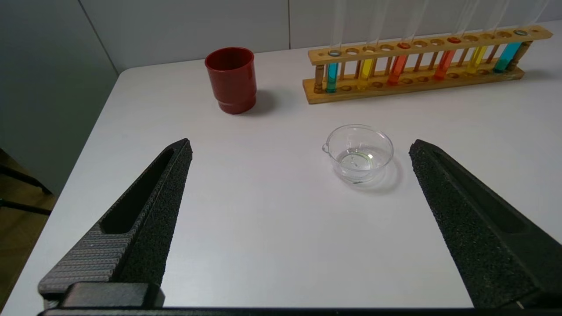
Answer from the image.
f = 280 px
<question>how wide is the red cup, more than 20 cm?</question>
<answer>No.</answer>
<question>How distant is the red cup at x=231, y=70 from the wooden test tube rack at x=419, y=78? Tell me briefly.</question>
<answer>About 35.3 cm.</answer>
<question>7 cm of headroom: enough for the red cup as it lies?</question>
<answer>No.</answer>
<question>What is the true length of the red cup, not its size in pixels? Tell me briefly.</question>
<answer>close to 11.7 cm</answer>
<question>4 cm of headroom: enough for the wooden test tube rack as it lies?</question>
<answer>No.</answer>
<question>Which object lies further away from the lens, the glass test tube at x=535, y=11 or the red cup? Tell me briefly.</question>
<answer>The glass test tube is further away.</answer>
